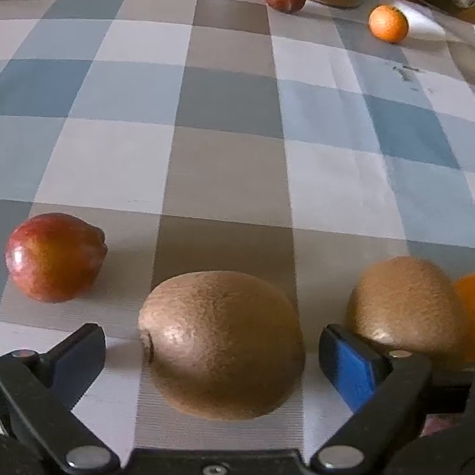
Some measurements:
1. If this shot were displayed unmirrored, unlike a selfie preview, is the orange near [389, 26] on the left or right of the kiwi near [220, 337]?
right
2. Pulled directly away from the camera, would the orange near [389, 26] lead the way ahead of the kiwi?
yes
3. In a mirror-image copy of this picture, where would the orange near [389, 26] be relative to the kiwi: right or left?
left
